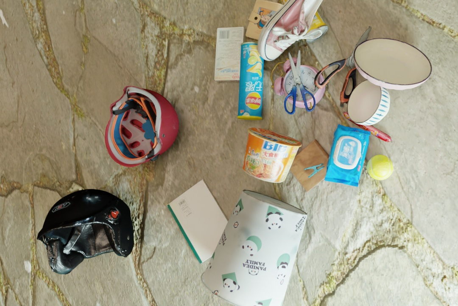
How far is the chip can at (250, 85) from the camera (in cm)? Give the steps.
Opposite edges: (252, 42), (248, 119)
True size parallel to the image plane ≈ 22.0 cm
Size in the image = sqrt((252 - 248)^2 + (119 - 42)^2) = 77 px
Focal length ≈ 390 px
Depth = focal length * true size / size in the image = 390 * 22.0 / 77 = 111.4 cm
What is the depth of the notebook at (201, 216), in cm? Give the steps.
Opposite edges: (176, 197), (211, 256)
True size parallel to the image plane ≈ 20.6 cm
Size in the image = sqrt((211 - 176)^2 + (256 - 197)^2) = 69 px
Depth = focal length * true size / size in the image = 390 * 20.6 / 69 = 116.4 cm
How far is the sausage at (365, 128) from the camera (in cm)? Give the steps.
Opposite edges: (343, 113), (391, 141)
True size parallel to the image plane ≈ 14.8 cm
Size in the image = sqrt((391 - 343)^2 + (141 - 113)^2) = 56 px
Depth = focal length * true size / size in the image = 390 * 14.8 / 56 = 103.1 cm
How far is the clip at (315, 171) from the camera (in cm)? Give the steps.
Opposite edges: (307, 177), (323, 163)
True size parallel to the image plane ≈ 5.7 cm
Size in the image = sqrt((323 - 307)^2 + (177 - 163)^2) = 21 px
Depth = focal length * true size / size in the image = 390 * 5.7 / 21 = 105.9 cm
